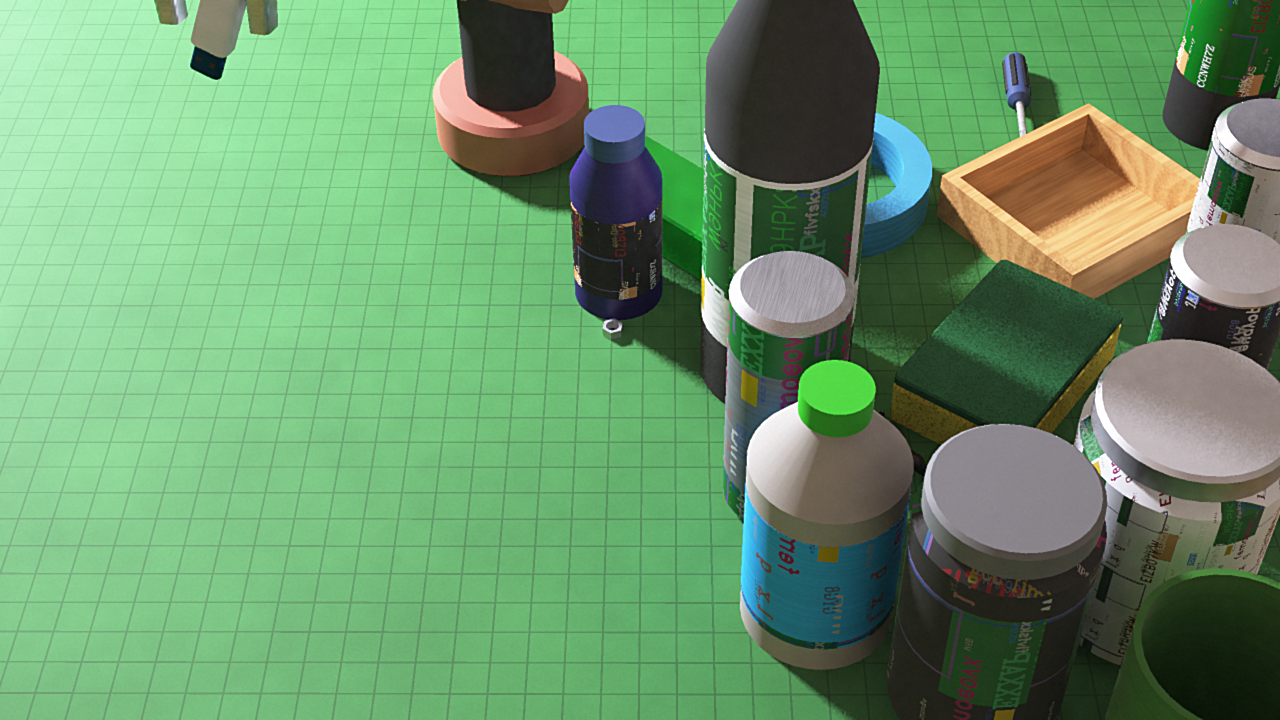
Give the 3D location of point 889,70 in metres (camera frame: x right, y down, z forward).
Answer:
(0.153, -0.177, 1.085)

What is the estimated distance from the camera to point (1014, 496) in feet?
2.175

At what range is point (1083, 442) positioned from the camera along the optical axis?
72.1 cm

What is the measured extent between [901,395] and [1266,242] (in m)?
0.185

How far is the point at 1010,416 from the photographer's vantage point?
32.89 inches

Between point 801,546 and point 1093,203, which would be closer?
point 801,546

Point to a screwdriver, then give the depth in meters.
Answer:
(1017,86), 1.049 meters

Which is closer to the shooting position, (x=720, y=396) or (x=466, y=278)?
(x=720, y=396)

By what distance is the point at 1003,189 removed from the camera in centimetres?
99.9

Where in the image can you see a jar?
(996, 577)

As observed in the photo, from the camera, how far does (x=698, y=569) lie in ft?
2.667

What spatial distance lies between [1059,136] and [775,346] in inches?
13.38

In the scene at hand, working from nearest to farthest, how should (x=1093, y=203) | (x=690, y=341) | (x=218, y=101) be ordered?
(x=690, y=341) → (x=1093, y=203) → (x=218, y=101)

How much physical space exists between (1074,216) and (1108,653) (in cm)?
30.2

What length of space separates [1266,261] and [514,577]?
35.9 centimetres

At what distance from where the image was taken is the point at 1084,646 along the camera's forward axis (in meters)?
0.772

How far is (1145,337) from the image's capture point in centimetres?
91.7

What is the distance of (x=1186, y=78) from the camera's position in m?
1.009

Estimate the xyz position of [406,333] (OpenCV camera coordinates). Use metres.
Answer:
(-0.122, -0.014, 0.925)
